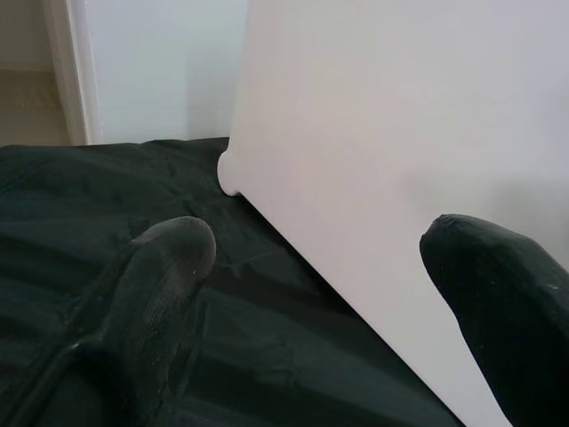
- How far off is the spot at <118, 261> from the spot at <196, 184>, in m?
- roughly 0.395 m
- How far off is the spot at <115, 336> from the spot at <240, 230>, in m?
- roughly 0.326 m
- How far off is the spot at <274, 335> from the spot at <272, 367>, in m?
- roughly 0.026 m
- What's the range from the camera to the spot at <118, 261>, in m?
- I'd estimate 0.070 m.
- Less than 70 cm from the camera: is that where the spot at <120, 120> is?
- yes
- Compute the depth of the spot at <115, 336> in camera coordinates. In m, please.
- It's roughly 0.057 m from the lens.
